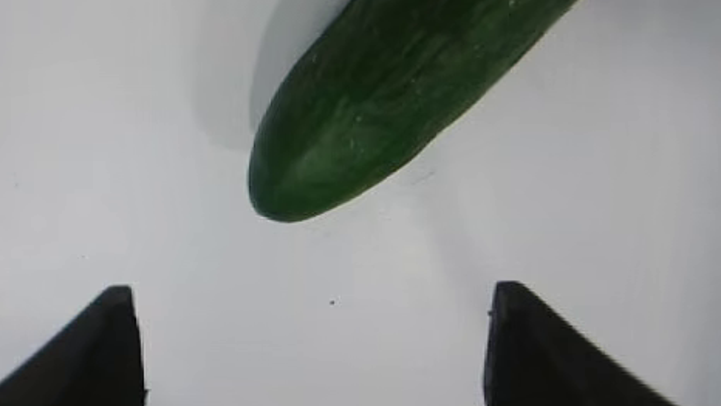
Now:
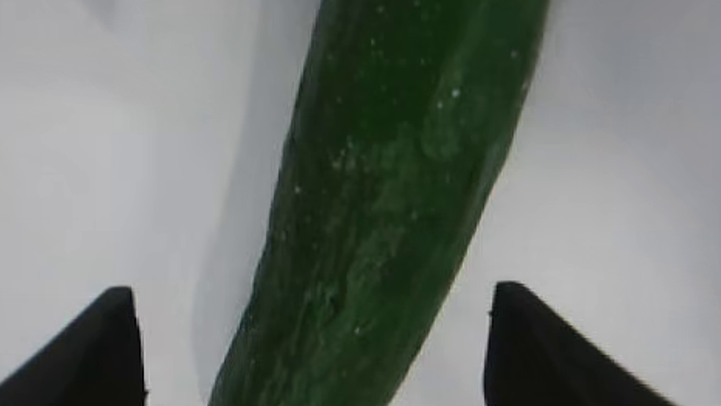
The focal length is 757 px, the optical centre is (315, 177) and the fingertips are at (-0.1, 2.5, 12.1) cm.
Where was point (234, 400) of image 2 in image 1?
[336, 65]
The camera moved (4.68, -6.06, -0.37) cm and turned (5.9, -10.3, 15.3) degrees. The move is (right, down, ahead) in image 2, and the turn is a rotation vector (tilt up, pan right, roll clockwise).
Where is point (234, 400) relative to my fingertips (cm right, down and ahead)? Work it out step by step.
Same point in image 1: (336, 65)
Lens distortion: small
Corrected for the turn = (336, 65) rotated by (-5.9, 10.3, -15.3) degrees = (451, 122)
Disparity in y = 122 - 400 = -278 px
Pixels from centre = 122 - 177 = -55 px
Depth = (focal length * move down - pixels from centre * move ahead) / disparity = (757 * (-6.06) - (-55) * (-0.37)) / (-278) = (-4587.42 - 20.35) / (-278) = -4607.77 / (-278) = 16.6 cm
Right of the camera = (x - centre x) * depth / focal length = (234 - 315) * 16.6 / 757 = -1.8 cm
Down from the camera = (y - centre y) * depth / focal length = (400 - 177) * 16.6 / 757 = 4.9 cm
Offset = (right, down, depth) - fingertips = (-1.8, 4.9, 16.6) - (-0.1, 2.5, 12.1) = (-1.7, 2.4, 4.5) cm
Is that point where the fingertips would close? no
